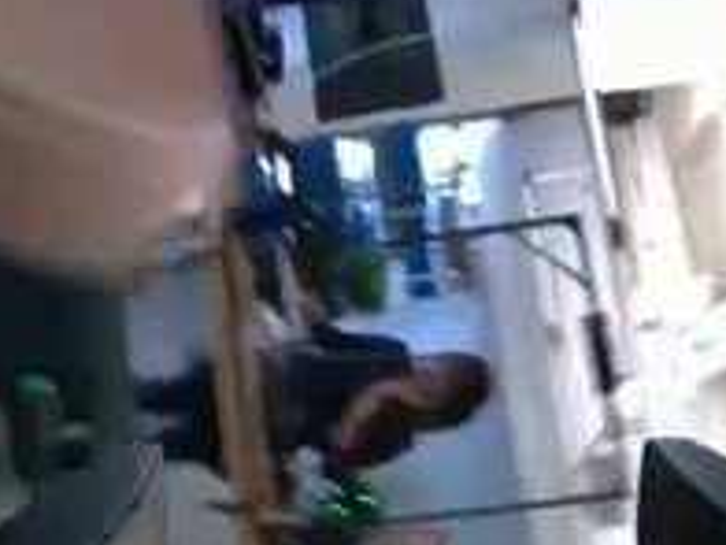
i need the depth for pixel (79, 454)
328.1 cm from the camera.
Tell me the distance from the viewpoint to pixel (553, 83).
It's 510.4 cm away.
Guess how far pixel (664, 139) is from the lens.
Roughly 498.4 cm from the viewpoint.
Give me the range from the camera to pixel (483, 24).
Close to 518.3 cm.
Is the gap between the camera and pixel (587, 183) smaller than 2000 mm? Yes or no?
no
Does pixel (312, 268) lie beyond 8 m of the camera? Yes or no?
no
